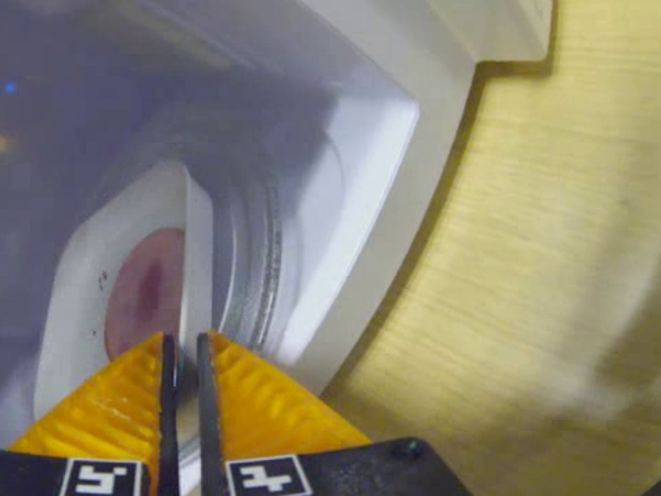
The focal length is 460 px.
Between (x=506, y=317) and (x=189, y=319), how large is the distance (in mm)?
118

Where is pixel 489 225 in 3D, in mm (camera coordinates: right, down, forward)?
(67, -7, 176)

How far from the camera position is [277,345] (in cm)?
17.0

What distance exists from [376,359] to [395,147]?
0.335 ft

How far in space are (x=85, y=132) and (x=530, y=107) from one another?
320mm

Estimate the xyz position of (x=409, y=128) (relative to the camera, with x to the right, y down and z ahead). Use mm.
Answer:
(31, -47, 156)

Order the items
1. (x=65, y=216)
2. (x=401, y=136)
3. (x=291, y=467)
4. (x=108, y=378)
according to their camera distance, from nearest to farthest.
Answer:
(x=291, y=467)
(x=108, y=378)
(x=401, y=136)
(x=65, y=216)

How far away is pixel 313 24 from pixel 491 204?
10.8 cm

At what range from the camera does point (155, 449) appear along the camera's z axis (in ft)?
0.268

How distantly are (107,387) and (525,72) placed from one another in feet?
0.683

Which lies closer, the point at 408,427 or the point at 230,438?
the point at 230,438

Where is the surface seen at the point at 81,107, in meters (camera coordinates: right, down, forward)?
(-0.195, -0.126, 0.294)

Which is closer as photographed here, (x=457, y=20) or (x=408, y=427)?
(x=457, y=20)

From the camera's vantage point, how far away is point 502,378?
0.518ft

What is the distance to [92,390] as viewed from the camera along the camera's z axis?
0.327 ft

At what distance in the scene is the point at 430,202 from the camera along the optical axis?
0.196 m

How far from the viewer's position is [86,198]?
0.327 metres

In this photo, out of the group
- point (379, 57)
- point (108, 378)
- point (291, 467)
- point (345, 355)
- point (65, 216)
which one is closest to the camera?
point (291, 467)

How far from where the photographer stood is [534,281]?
0.522ft

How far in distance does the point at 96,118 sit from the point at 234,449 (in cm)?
32.3

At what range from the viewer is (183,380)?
12.7cm

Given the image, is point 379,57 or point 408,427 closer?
point 379,57

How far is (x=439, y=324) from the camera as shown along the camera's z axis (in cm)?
18.0
